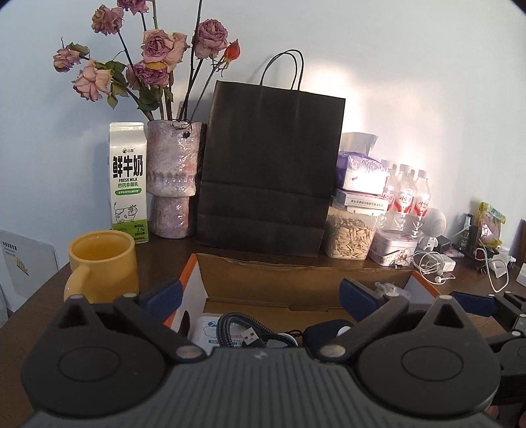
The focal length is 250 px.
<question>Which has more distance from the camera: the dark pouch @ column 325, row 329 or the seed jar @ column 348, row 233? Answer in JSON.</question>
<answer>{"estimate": "seed jar"}</answer>
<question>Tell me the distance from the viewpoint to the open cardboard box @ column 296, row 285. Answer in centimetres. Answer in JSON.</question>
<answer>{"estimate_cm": 31.9}</answer>
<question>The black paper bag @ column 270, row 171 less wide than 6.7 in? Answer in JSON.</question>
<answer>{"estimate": false}</answer>
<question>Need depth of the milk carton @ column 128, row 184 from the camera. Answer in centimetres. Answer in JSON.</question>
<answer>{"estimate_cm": 39.9}</answer>
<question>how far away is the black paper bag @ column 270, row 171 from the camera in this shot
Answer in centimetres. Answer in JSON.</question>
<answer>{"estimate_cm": 45.7}</answer>
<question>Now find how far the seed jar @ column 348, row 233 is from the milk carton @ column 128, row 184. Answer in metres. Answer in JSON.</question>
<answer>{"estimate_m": 0.442}</answer>
